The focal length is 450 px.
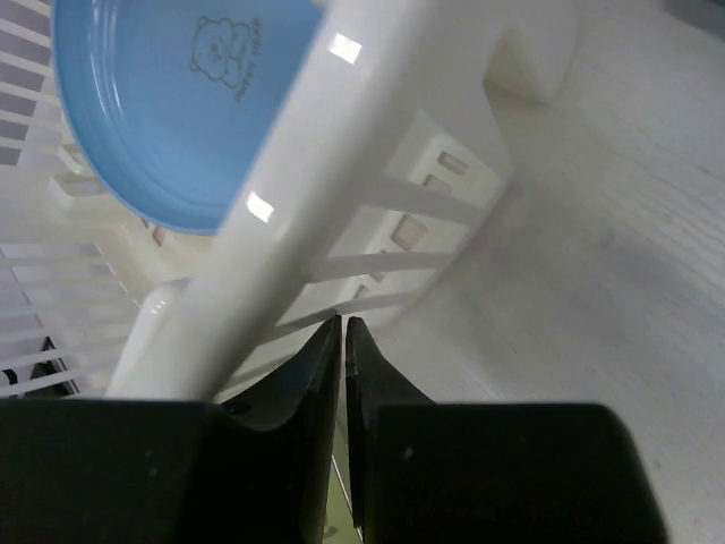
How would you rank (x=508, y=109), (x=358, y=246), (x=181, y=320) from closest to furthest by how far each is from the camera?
(x=181, y=320) → (x=508, y=109) → (x=358, y=246)

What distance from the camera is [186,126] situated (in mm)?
258

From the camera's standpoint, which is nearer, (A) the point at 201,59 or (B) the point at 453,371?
(B) the point at 453,371

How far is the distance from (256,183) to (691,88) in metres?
0.172

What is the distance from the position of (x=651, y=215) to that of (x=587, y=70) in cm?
6.6

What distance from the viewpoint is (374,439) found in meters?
0.032

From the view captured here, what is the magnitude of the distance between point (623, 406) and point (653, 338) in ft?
0.097

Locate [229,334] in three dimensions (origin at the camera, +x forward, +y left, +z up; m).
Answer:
(0.098, 0.029, -0.012)

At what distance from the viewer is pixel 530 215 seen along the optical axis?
19.4cm

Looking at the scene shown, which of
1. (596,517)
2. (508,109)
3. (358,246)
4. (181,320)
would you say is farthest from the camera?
(358,246)

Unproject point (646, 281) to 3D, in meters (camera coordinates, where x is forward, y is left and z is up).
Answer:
(0.172, -0.111, -0.001)

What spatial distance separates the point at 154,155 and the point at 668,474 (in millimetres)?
298

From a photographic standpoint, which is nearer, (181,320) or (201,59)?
(181,320)

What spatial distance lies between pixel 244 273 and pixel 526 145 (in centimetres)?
15.3

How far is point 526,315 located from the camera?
19.5 cm

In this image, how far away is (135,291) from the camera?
0.344 meters

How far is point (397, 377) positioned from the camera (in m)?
0.092

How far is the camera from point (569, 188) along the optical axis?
0.186m

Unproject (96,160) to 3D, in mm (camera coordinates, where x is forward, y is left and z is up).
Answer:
(256, 155, 69)

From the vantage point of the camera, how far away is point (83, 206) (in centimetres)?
32.4

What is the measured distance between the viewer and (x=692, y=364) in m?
0.164

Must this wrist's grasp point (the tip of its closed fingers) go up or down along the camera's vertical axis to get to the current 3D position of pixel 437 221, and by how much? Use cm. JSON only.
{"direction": "up", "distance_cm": 4.4}

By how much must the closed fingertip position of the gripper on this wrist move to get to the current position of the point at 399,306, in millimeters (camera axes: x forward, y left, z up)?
(75, -25, 3)

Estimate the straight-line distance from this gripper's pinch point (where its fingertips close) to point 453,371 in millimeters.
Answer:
85

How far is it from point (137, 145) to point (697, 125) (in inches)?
10.96

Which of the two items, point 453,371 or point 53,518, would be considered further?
point 453,371

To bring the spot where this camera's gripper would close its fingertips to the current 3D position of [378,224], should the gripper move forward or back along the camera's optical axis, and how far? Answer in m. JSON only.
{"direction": "forward", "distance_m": 0.073}
